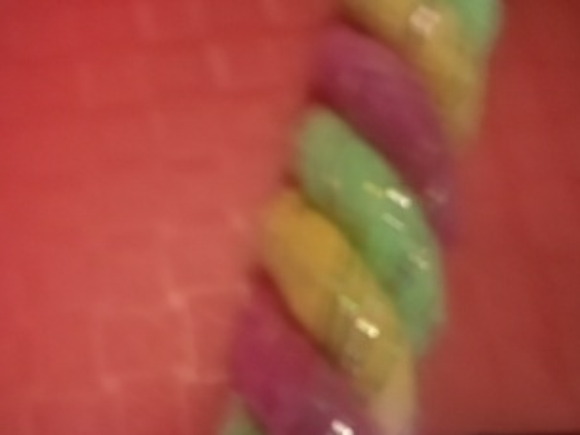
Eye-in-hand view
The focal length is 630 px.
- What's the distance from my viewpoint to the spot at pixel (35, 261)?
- Approximately 6.6 cm.
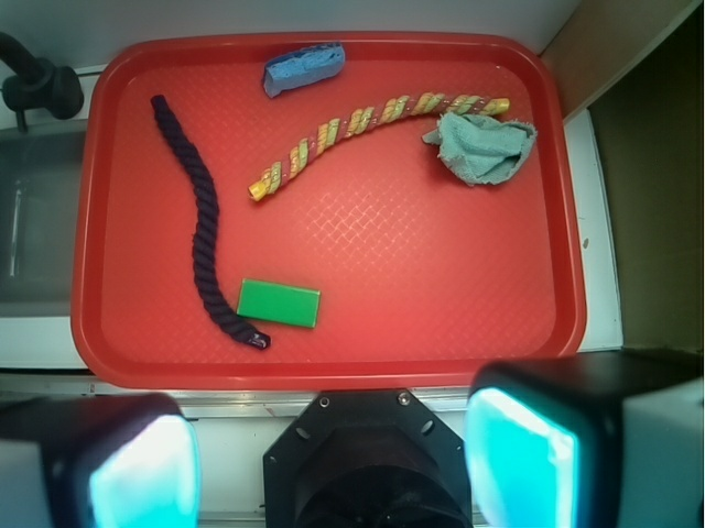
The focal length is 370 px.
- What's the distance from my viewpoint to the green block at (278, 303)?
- Approximately 28.4 cm.
